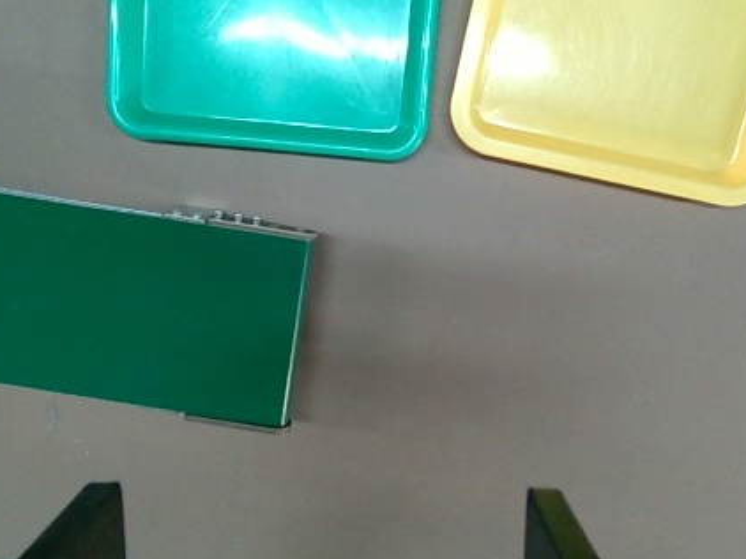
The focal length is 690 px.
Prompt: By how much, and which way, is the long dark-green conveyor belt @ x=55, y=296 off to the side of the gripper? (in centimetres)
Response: 22.8 to the left

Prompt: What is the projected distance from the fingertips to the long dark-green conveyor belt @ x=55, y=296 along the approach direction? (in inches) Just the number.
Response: 14.0

